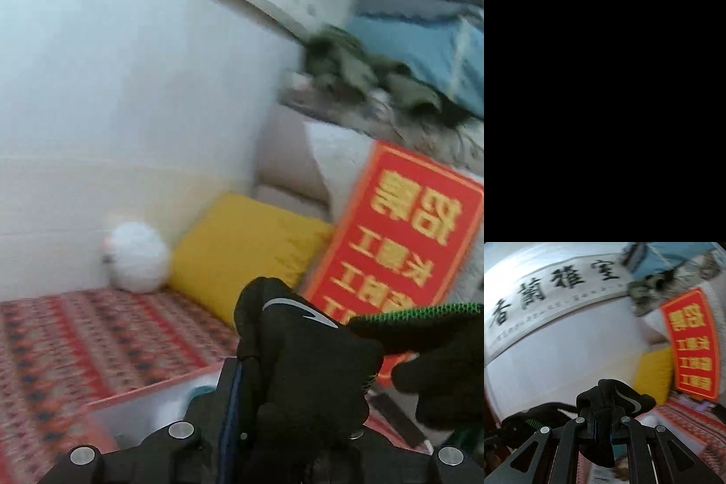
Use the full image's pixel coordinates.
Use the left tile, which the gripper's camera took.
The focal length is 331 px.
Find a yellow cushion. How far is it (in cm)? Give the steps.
Position in the image: (244, 255)
Endpoints: (208, 310), (276, 207)
Apparent size = √((276 - 208)² + (310 - 207)²) = 123 px
Actual size ≈ 33.6 cm
Distance = focal length × actual size / apparent size = 331 × 33.6 / 123 = 90.4 cm
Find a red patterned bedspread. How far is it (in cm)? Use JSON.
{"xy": [29, 356], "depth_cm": 44.7}
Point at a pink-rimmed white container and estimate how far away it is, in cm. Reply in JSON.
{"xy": [148, 394], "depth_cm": 37.5}
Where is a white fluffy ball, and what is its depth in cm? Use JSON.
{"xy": [137, 261], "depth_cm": 73.9}
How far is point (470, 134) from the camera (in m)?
0.655
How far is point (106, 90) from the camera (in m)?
0.571
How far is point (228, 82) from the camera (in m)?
0.808
